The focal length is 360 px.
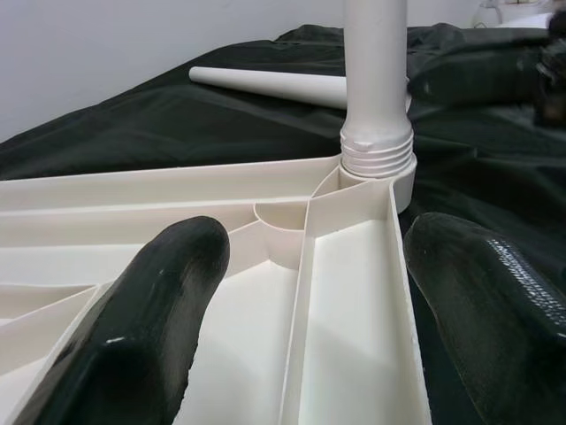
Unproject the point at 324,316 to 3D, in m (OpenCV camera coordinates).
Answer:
(0.021, 0.058, 0.193)

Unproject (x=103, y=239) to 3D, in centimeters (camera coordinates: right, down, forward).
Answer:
(-13.9, 2.5, 27.7)

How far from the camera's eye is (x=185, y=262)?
75mm

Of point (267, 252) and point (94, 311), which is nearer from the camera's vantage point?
point (94, 311)

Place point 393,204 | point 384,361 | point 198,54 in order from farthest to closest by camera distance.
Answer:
point 198,54, point 393,204, point 384,361

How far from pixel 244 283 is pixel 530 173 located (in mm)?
239

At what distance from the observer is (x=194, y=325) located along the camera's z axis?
0.080 m

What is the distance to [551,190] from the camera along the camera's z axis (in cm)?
26.7

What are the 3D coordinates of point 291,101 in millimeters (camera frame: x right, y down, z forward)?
(7, -133, 457)

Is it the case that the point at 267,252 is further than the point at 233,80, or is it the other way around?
the point at 233,80

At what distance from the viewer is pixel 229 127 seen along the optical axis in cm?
41.8

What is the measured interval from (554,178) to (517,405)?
28.0cm

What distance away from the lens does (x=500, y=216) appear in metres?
0.253

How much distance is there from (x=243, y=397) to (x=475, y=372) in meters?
0.122

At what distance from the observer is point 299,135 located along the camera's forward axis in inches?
14.95

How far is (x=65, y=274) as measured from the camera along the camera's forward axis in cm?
25.1

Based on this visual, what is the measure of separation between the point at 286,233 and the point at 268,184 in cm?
5.8

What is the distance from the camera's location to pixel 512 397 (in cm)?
6.3

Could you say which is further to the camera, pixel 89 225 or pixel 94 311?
pixel 89 225

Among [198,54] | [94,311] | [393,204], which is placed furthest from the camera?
[198,54]

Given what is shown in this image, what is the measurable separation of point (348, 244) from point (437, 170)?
124 millimetres

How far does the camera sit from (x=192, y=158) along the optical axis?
0.365 m

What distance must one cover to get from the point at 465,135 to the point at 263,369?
0.944 feet
